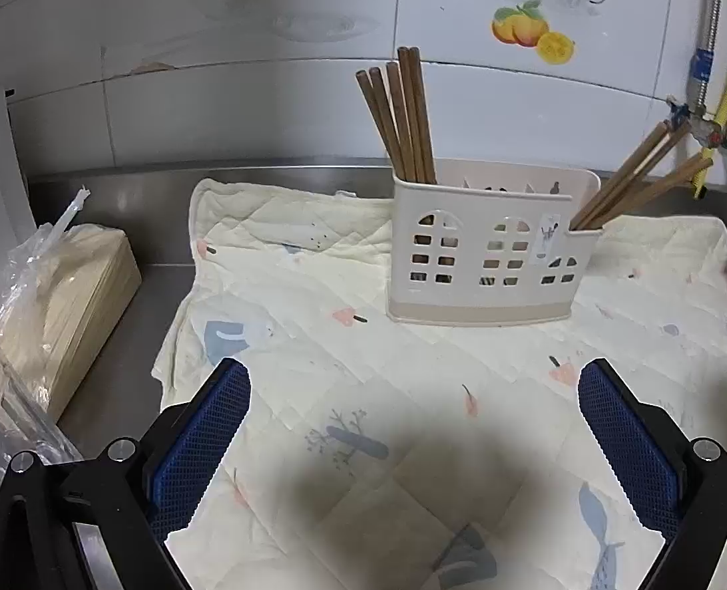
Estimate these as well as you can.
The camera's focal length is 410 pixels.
(1) Depth reading at the spot at (267, 179)?
Solution: 40.7 centimeters
(2) Depth reading at the spot at (180, 128)?
Solution: 39.5 centimeters
(3) Depth reading at the spot at (325, 52)?
Solution: 35.4 centimeters
(4) Depth reading at the spot at (303, 143)?
Solution: 41.4 centimeters
(5) Depth reading at the spot at (446, 453)?
Solution: 27.8 centimeters
(6) Depth reading at the spot at (155, 188)?
Solution: 40.8 centimeters
(7) What's the range from the camera to the spot at (616, 267)?
Solution: 45.0 centimeters
(8) Could you tell me how far apart the spot at (303, 143) and the spot at (155, 188) really are?
Solution: 17.7 centimeters
